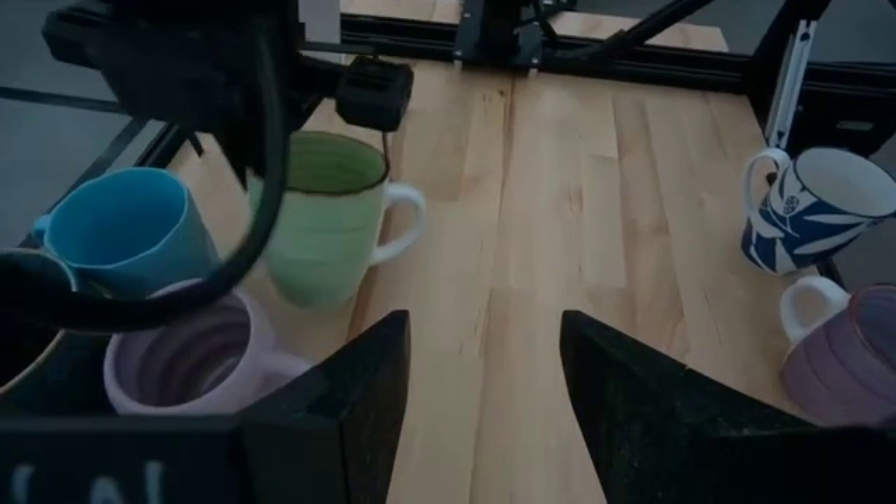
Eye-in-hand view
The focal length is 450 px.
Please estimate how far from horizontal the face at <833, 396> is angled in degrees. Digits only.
82
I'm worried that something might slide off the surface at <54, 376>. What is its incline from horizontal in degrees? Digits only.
77
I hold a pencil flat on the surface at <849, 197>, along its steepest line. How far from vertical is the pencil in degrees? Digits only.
89
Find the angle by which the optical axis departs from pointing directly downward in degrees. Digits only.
36
